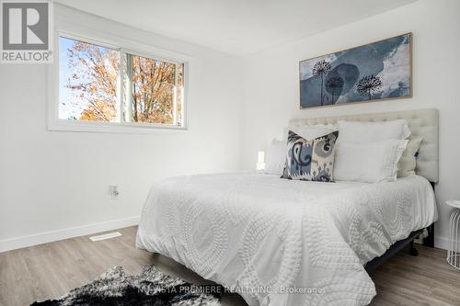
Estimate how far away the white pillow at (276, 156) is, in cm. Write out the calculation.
Edges: (277, 139), (273, 174)
Real span ≈ 37.8 cm
Span in pixels = √((277 - 273)² + (174 - 139)²) = 35 px
Focal length ≈ 280 px
Distance = focal length · real span / span in pixels = 280 · 37.8 / 35 = 302.4 cm
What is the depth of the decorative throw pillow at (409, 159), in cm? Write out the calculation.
Edges: (413, 137), (404, 176)
Real span ≈ 37.3 cm
Span in pixels = √((413 - 404)² + (176 - 137)²) = 40 px
Distance = focal length · real span / span in pixels = 280 · 37.3 / 40 = 261.1 cm
